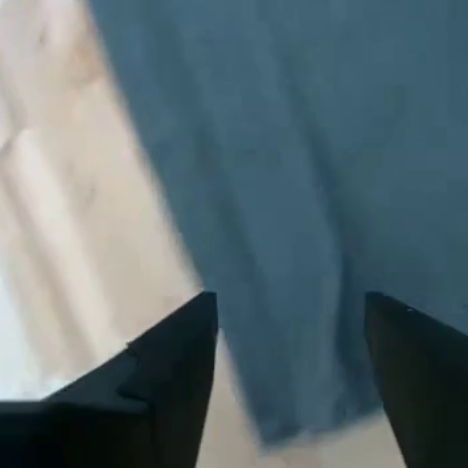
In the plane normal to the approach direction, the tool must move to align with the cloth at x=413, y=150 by 67mm right and 23mm up.
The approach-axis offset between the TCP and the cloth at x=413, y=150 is 118mm.
